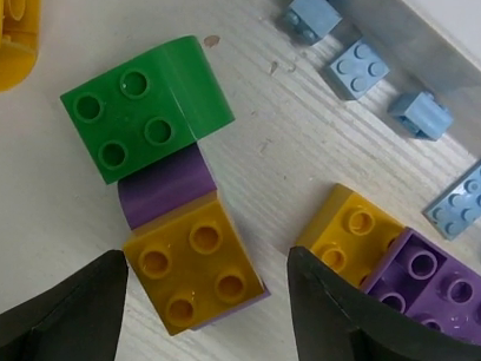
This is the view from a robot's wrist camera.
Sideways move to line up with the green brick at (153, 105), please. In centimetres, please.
left by 1.6 centimetres
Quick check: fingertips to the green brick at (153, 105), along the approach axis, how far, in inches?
1.3 inches
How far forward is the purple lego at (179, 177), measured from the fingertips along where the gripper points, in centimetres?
2.1 centimetres
